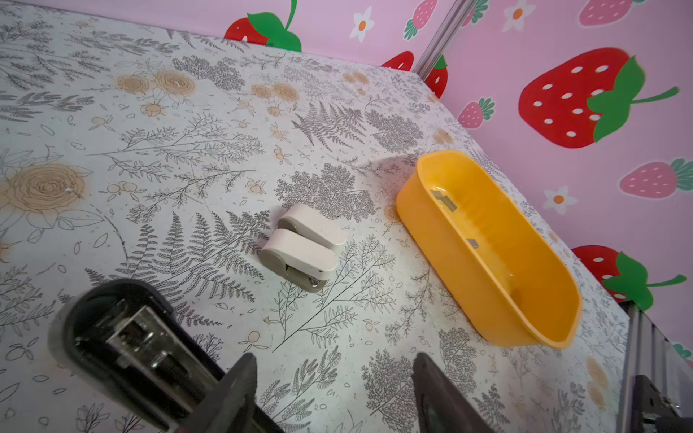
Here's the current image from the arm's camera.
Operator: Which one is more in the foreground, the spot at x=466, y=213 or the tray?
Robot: The tray sits closer.
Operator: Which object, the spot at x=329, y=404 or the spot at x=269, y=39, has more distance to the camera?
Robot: I'd go with the spot at x=269, y=39.
